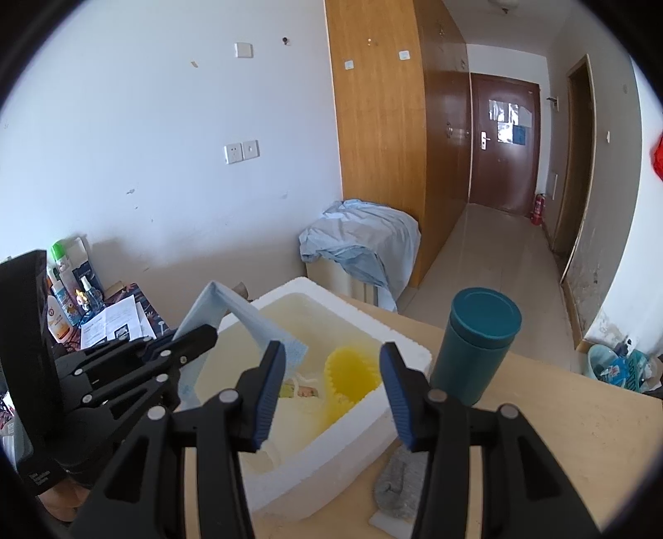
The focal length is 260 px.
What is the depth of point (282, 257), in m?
1.41
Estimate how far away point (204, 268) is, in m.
1.02
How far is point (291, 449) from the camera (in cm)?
25.6
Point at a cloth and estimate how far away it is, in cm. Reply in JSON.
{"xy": [373, 240], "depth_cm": 126.9}
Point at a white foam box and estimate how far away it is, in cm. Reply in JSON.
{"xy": [309, 476], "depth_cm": 11.7}
